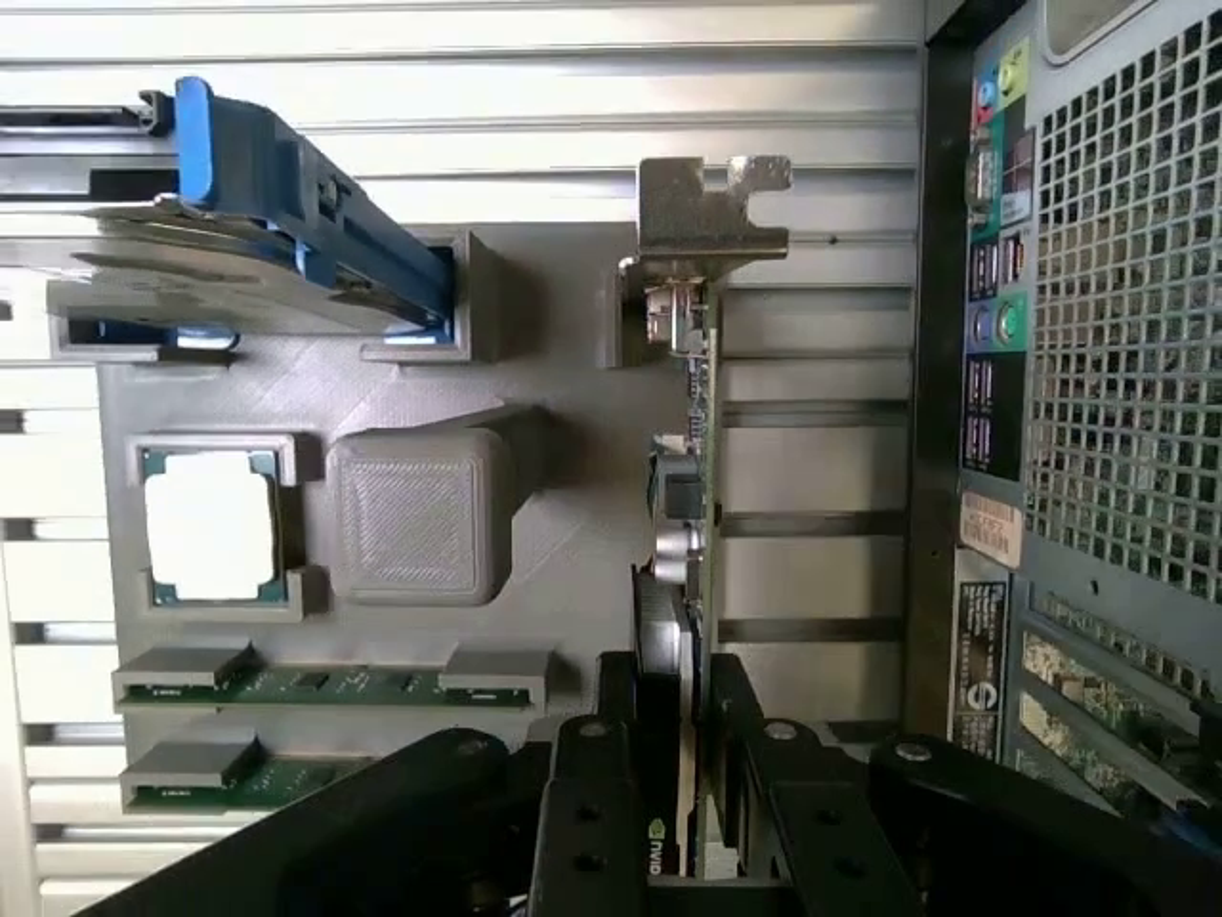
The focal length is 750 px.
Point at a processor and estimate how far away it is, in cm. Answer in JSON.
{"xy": [210, 530], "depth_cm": 25.1}
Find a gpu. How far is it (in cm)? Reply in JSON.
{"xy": [684, 514], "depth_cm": 14.9}
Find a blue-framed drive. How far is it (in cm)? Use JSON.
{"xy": [289, 191], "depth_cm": 11.0}
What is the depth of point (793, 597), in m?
0.272
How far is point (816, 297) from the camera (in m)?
0.261
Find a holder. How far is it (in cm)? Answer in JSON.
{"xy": [421, 507], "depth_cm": 12.1}
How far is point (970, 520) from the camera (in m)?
0.239
